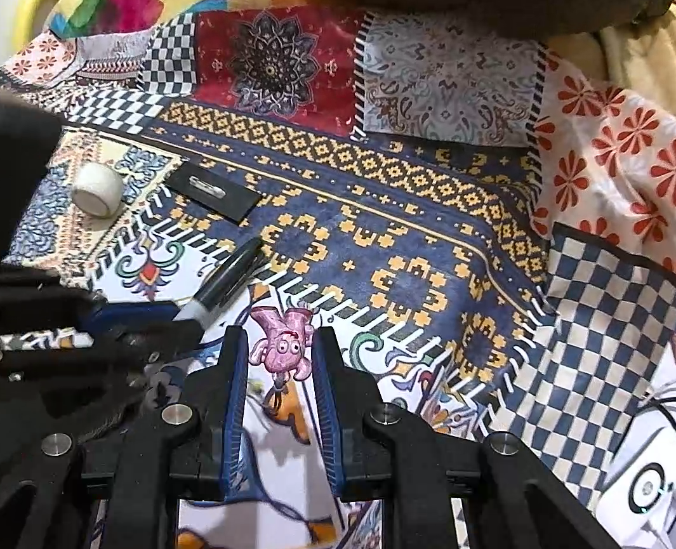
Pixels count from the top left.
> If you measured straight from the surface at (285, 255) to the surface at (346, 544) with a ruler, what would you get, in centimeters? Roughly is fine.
It's about 16 cm.
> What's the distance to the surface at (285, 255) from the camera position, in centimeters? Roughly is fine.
Somewhere near 22 cm.
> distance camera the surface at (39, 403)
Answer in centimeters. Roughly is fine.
The depth is 8 cm.
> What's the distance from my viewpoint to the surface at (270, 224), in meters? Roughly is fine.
Roughly 0.23 m.
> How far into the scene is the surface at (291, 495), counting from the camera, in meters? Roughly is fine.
0.16 m, roughly.
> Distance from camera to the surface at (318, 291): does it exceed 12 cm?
yes
